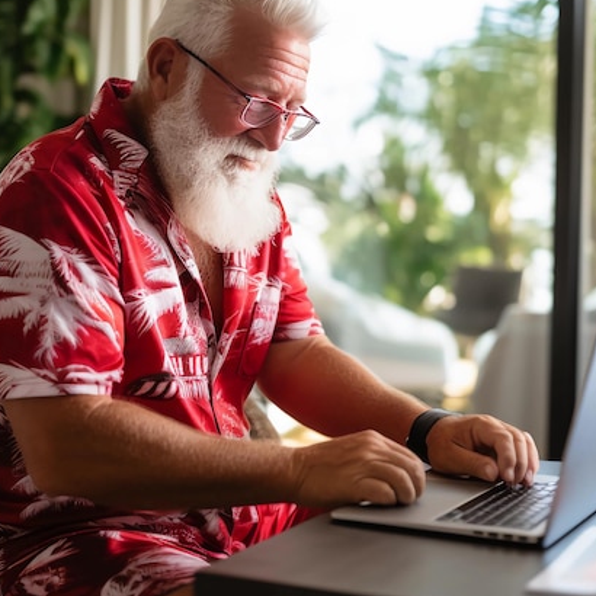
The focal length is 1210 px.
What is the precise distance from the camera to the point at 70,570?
140cm

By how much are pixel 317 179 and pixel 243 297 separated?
2515mm

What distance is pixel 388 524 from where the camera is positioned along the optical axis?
1185mm

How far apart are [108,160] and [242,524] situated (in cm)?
53

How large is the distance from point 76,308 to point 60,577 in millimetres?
309

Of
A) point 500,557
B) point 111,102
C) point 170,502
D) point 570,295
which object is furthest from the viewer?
point 570,295

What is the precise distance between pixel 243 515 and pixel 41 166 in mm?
550

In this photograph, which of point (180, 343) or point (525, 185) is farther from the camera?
point (525, 185)

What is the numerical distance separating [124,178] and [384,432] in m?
0.52

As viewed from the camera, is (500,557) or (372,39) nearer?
(500,557)

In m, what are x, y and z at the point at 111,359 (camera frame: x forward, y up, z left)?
(1.42, -0.07, 0.22)

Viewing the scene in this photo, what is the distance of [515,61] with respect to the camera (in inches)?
161

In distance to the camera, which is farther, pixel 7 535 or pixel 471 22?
pixel 471 22

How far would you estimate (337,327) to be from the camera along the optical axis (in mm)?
4344

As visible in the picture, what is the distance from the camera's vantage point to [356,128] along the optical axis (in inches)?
167

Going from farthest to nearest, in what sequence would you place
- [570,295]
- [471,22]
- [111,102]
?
1. [471,22]
2. [570,295]
3. [111,102]

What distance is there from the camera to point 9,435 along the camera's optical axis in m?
1.53

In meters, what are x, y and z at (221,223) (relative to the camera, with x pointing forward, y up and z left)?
(1.72, 0.11, 0.11)

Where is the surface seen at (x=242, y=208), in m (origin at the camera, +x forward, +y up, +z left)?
(1.75, 0.13, 0.08)

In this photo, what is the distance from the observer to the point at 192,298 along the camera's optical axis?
1671 mm

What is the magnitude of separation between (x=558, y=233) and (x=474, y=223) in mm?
884

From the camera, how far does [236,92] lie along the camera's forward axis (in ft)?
5.54

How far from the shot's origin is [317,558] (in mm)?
1068
